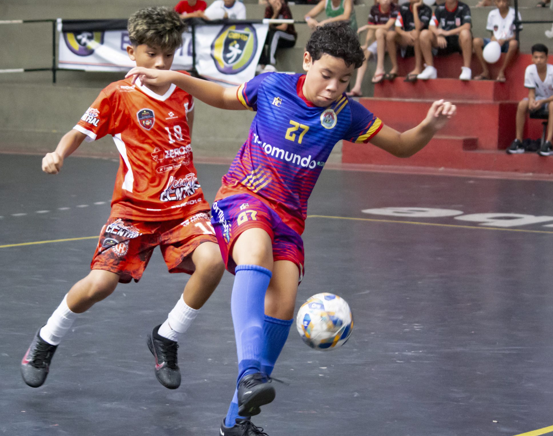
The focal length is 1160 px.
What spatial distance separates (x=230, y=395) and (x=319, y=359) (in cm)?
85

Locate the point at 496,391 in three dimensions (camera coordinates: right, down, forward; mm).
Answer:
(1031, 815, 5457)

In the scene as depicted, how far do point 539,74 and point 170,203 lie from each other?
12.2 metres

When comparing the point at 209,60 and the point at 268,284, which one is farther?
the point at 209,60

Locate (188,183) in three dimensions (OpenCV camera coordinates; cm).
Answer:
(-43, -17, 572)

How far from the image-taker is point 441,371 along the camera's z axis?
5.83 m

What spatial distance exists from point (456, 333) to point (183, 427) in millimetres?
2396

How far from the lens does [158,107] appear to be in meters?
5.72

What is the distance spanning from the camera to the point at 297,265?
188 inches

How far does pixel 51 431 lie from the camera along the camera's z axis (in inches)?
187

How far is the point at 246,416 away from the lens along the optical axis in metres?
4.25

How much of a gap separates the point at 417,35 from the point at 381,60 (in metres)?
0.78

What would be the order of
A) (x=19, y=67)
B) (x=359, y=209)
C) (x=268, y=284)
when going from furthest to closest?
(x=19, y=67), (x=359, y=209), (x=268, y=284)

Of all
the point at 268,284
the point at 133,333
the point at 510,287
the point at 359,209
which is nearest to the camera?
the point at 268,284

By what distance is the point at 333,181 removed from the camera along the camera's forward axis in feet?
52.2

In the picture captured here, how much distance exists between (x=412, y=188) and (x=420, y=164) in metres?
3.22

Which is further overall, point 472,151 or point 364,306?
point 472,151

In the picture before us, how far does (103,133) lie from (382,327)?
2214mm

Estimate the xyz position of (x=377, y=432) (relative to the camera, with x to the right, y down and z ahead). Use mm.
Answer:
(414, 882, 4779)

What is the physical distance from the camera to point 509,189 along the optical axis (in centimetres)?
1511

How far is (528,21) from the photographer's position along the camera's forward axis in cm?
1808

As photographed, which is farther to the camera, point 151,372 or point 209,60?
point 209,60

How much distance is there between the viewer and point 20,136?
2170 cm
